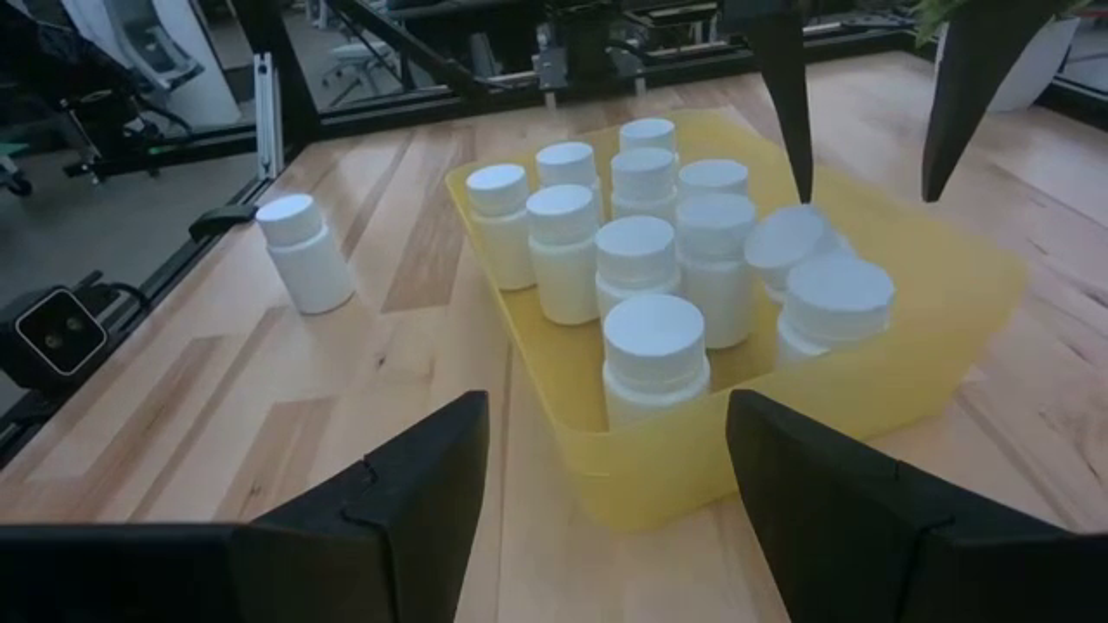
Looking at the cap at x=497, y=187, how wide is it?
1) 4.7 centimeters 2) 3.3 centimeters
2) 3.3 centimeters
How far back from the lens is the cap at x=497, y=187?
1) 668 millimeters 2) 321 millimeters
2) 321 millimeters
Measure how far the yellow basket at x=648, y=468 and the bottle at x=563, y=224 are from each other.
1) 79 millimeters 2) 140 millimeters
2) 140 millimeters
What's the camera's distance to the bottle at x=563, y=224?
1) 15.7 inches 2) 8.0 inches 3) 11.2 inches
3) 11.2 inches
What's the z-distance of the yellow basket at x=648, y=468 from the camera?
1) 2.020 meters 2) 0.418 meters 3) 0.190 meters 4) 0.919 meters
3) 0.190 meters
